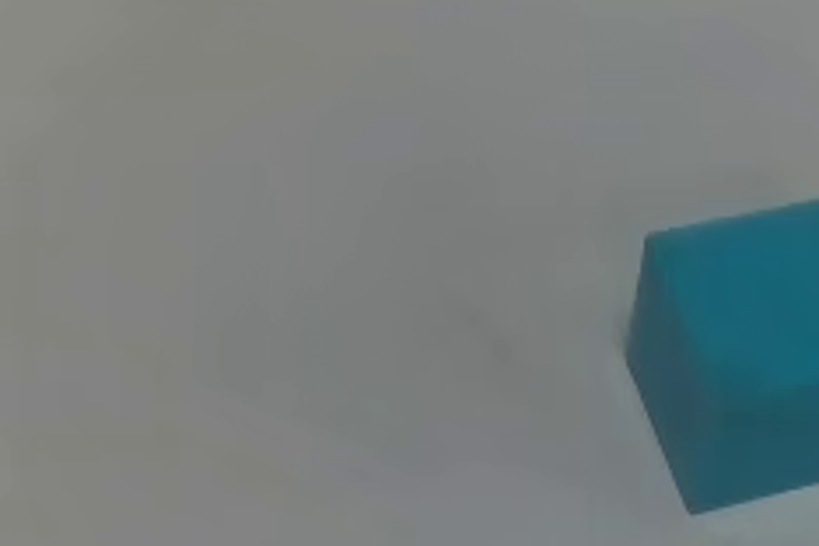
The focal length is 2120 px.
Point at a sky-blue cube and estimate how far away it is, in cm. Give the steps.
Location: (764, 351)
Endpoints: (736, 219), (803, 488)
Size in pixels = √((803 - 736)² + (488 - 219)²) = 277 px
True size ≈ 5.3 cm
Depth = focal length × true size / size in pixels = 2120 × 5.3 / 277 = 40.6 cm
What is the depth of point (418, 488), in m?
0.401
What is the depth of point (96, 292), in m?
0.421
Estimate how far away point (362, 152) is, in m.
0.451
